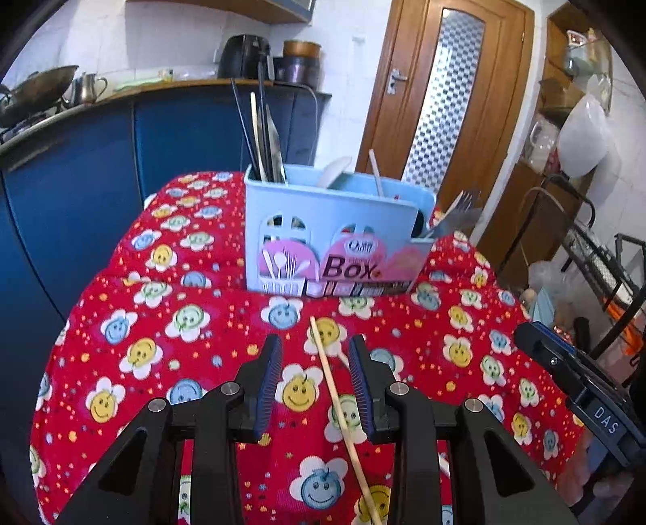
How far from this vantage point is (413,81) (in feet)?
3.35

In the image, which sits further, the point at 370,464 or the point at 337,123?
the point at 337,123

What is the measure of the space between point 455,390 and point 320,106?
1.59m

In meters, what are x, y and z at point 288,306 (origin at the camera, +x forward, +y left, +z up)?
(0.228, 0.026, -0.028)

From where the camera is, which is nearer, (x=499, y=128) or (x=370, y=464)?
(x=370, y=464)

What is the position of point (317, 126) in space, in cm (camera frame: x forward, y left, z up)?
(135.2, 0.2, 93.7)

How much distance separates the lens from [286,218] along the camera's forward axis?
192 millimetres

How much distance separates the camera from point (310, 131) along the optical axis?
1316 mm

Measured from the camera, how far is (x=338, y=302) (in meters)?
0.24

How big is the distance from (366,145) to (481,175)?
2.405 ft

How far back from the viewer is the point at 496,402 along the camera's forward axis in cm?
16.7

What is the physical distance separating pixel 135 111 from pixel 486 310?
82.4cm

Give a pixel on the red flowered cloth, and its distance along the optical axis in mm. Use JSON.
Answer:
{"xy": [133, 323], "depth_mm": 178}

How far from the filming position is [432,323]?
0.776 ft

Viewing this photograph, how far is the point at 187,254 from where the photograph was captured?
0.853ft

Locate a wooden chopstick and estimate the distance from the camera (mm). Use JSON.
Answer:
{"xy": [339, 412], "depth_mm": 158}

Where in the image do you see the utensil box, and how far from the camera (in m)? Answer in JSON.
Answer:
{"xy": [331, 238], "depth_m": 0.206}

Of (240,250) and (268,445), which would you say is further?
(240,250)

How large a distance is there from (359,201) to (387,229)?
1.51 inches

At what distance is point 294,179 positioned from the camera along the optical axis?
0.744 feet
